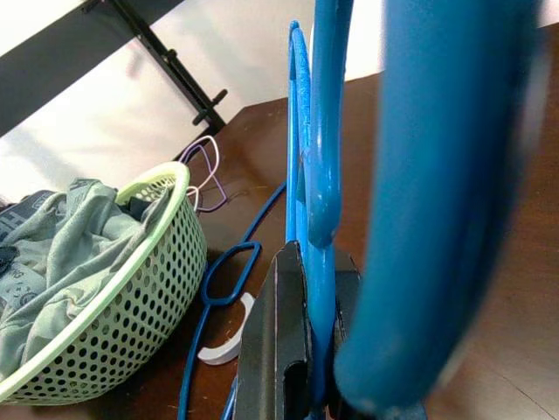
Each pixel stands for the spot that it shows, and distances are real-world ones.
[INFO] d(pixel (159, 348), pixel (412, 284)): 327 mm
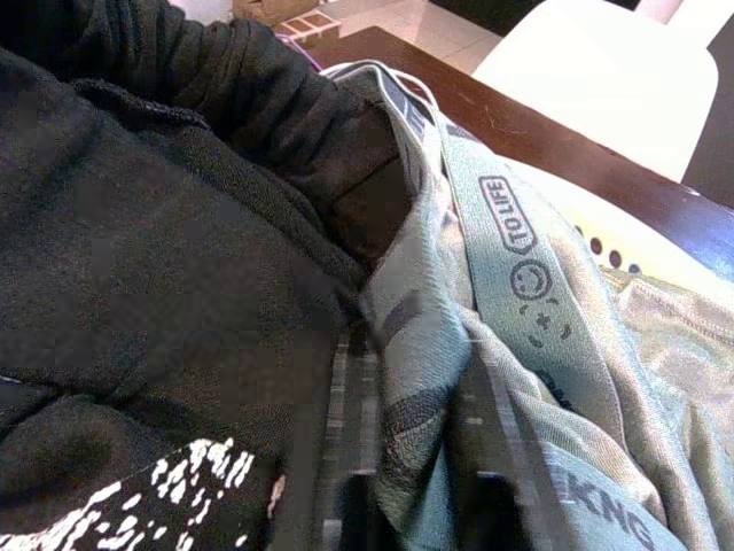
[INFO] d(pixel (64, 405), pixel (190, 427)): 22 mm
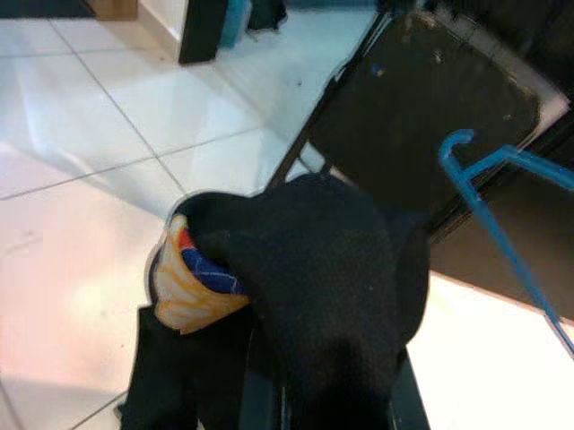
[INFO] d(pixel (369, 46), pixel (373, 289)): 916 mm
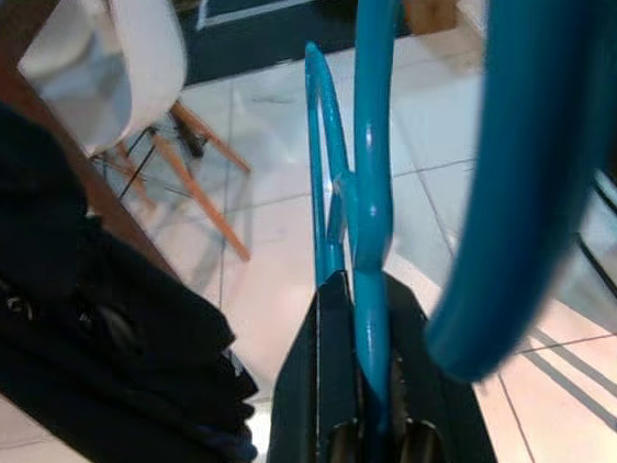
[INFO] d(pixel (355, 432), pixel (502, 394)): 939 mm
